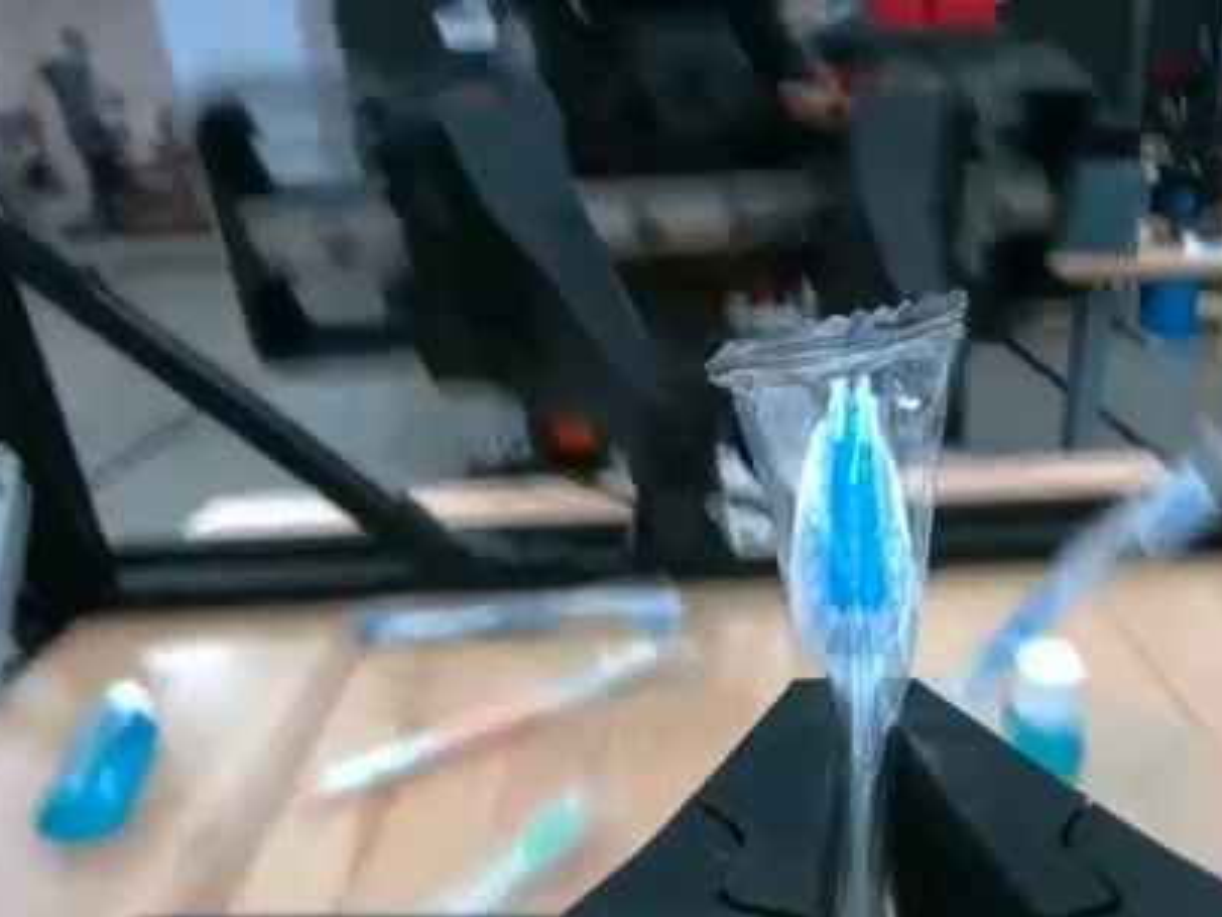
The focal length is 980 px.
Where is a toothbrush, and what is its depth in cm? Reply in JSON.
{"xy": [555, 830], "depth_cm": 38.6}
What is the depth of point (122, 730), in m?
0.44
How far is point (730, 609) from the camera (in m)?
0.57
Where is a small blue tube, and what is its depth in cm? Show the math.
Location: (92, 800)
Opposite edges: (69, 751), (143, 784)
Size in the image = sqrt((143 - 69)^2 + (784 - 751)^2) = 81 px
True size: about 3.4 cm
Depth = focal length * true size / size in the image = 980 * 3.4 / 81 = 41.1 cm
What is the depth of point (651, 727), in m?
0.47
